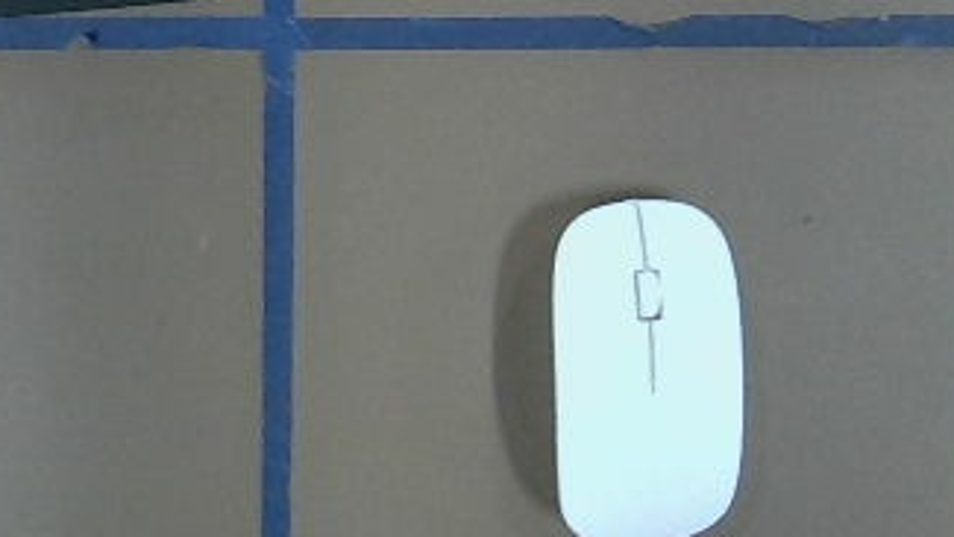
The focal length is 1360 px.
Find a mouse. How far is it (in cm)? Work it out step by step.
Pixel: (647, 294)
Opposite edges: (557, 374), (742, 369)
Size in the image = sqrt((742 - 557)^2 + (374 - 369)^2) = 185 px
True size ≈ 5.7 cm
Distance from the camera = focal length * true size / size in the image = 1360 * 5.7 / 185 = 41.9 cm
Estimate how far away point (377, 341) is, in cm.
43.9
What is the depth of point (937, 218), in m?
0.433
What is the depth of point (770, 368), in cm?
44.3
